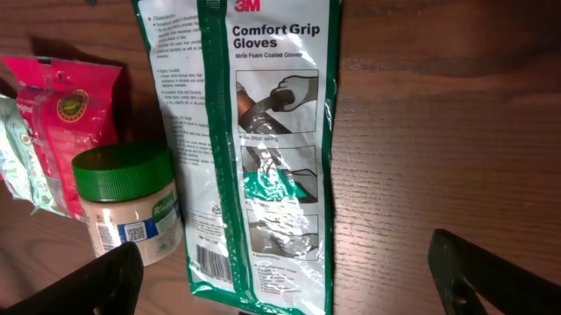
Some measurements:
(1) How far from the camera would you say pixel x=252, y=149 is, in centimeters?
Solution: 18.6 cm
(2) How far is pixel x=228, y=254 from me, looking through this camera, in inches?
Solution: 9.2 in
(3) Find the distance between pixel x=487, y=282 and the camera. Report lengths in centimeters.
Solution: 6.9 cm
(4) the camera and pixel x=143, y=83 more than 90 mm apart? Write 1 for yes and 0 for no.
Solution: 1
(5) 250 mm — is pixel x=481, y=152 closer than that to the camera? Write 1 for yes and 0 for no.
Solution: 1
